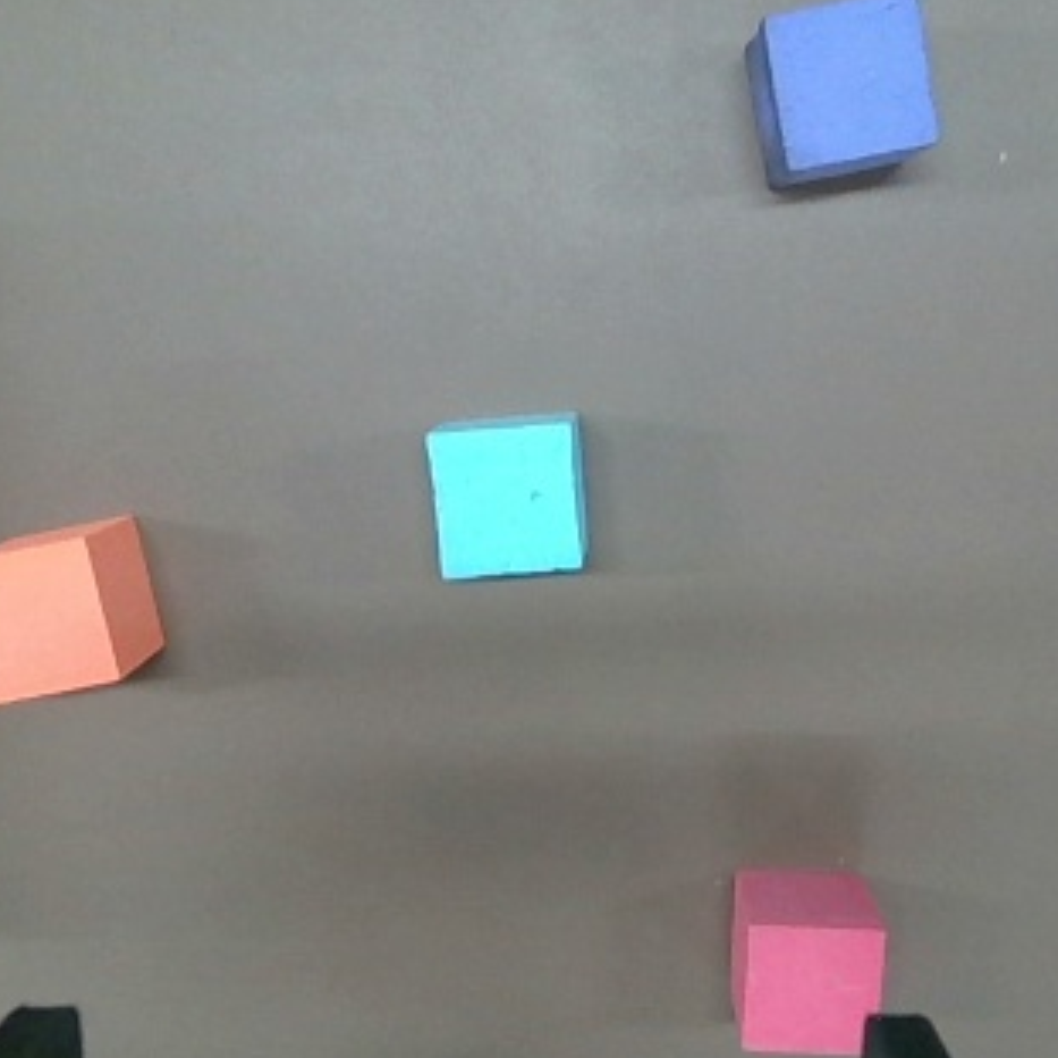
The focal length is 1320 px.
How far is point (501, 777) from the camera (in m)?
0.611
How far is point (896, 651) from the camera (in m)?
0.595
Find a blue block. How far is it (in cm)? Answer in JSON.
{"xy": [835, 69], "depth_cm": 49.7}
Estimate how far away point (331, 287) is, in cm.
57.5
